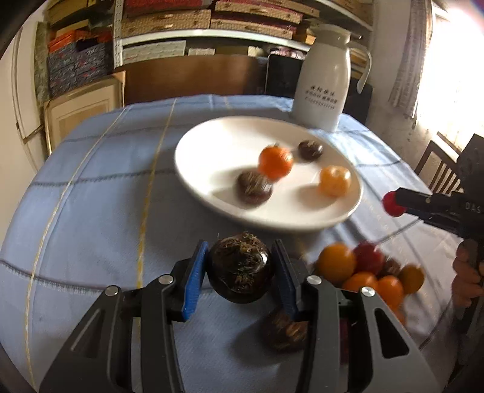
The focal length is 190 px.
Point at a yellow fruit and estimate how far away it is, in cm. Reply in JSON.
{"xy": [334, 180], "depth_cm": 20.9}
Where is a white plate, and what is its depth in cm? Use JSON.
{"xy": [209, 157], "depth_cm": 25.5}
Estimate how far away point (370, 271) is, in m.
0.132
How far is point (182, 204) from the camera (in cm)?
20.5
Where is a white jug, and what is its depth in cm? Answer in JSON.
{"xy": [325, 82], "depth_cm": 34.4}
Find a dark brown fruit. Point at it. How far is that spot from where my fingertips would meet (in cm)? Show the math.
Where the fingertips would meet: pixel (238, 247), depth: about 13.1 cm
Dark brown fruit: pixel (240, 271), depth: about 9.5 cm
Forward = object depth - fingertip depth = 9.5 - 13.1 = -3.6 cm
Right of the fingertips: about 0.1 cm
Down from the fingertips: about 0.4 cm
Total distance = sqrt(forward^2 + right^2 + down^2) = sqrt((-3.6)^2 + 0.1^2 + 0.4^2) = 3.6 cm
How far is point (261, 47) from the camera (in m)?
0.929
